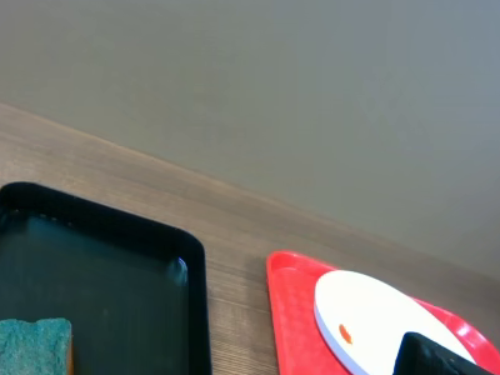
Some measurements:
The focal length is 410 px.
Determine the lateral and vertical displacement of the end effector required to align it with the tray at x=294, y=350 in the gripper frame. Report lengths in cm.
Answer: right 8.3cm / down 19.8cm
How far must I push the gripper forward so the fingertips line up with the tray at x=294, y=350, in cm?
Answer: 20.1cm
